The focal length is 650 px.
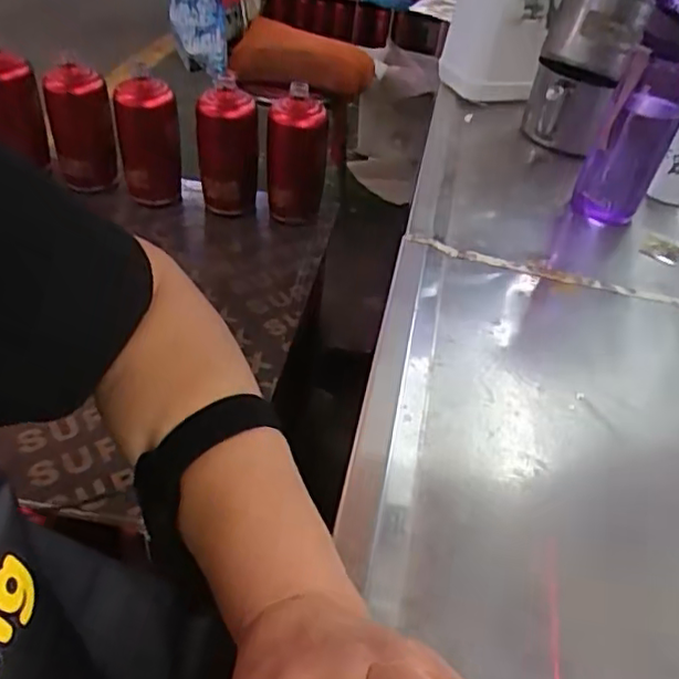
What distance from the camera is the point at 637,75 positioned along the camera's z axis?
0.62m

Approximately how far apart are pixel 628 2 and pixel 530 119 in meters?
0.18

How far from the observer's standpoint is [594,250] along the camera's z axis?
2.145 feet

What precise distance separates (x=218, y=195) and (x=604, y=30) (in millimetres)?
527

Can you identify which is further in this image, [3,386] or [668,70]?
[668,70]

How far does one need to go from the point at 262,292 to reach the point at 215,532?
55.3 cm

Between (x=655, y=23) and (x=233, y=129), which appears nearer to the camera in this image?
(x=655, y=23)

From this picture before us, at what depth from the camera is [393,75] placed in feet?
6.16

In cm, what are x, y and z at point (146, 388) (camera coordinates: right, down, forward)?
(-9.8, 2.5, 32.8)

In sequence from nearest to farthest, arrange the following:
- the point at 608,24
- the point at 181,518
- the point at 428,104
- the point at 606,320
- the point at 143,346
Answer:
the point at 181,518 → the point at 143,346 → the point at 606,320 → the point at 608,24 → the point at 428,104

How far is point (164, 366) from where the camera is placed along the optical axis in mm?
331

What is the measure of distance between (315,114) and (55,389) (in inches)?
23.44

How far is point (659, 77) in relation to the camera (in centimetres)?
61.4

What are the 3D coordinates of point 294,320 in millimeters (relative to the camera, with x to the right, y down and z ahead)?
(-54, -23, 781)

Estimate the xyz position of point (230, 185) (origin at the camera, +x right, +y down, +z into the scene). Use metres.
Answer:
(-0.153, -0.217, 0.910)

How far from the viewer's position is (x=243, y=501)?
11.48 inches

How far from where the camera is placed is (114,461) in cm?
61.0

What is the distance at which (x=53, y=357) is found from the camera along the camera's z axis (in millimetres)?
357

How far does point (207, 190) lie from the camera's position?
3.012ft

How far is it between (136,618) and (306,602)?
182 mm

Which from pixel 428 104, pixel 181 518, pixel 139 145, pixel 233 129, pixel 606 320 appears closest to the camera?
pixel 181 518

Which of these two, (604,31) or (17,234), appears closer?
(17,234)

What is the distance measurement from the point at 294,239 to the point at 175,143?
0.787 feet
